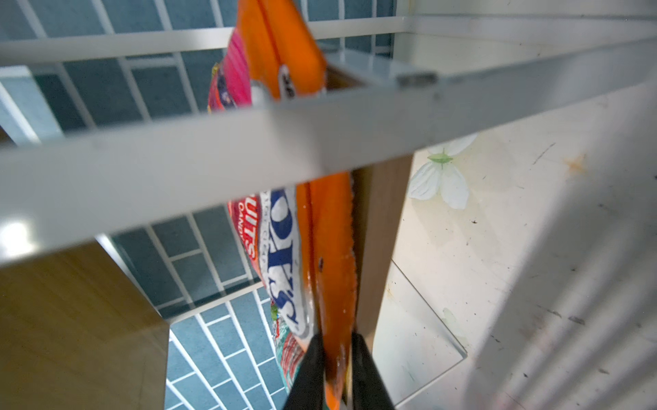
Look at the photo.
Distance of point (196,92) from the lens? 223 mm
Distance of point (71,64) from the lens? 182 mm
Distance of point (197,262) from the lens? 299 mm
